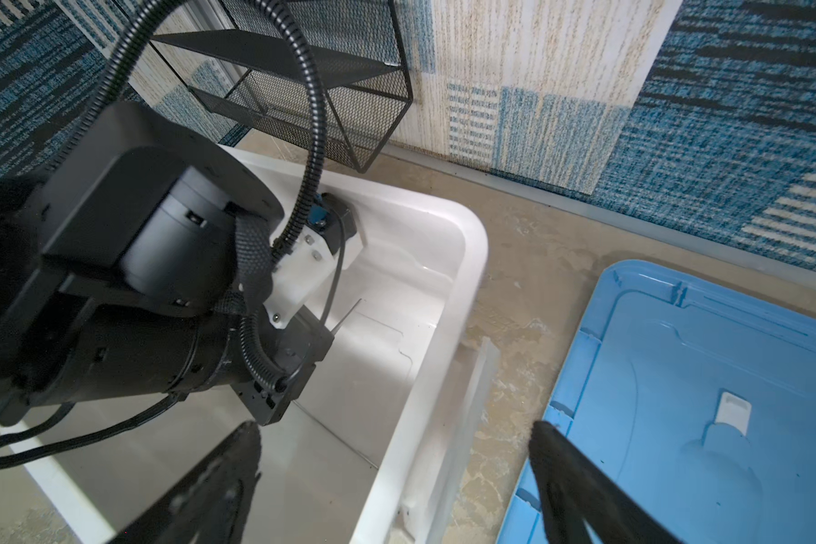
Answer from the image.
Q: Distance from the jaw tips to the blue lid located at (694, 393) along the approach axis? Measure in millimeters.
A: 123
Q: Would you say the blue lid located at (694, 393) is left or right of the gripper?
A: right
